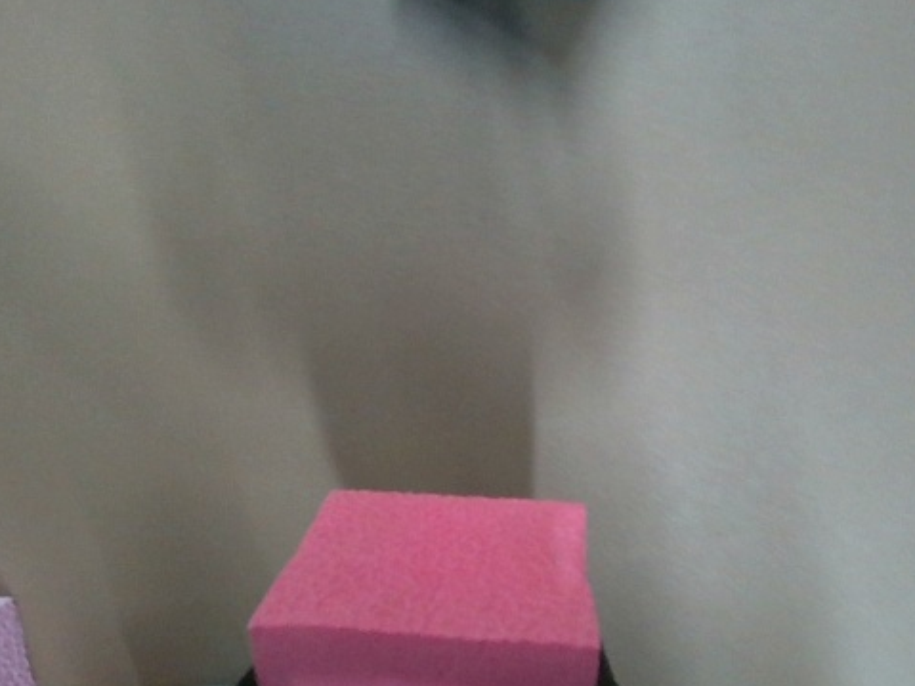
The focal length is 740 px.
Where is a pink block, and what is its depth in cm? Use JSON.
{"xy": [428, 631], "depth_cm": 12.4}
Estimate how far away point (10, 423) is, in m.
0.260
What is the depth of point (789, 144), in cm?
21.2
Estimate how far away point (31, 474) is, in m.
0.264
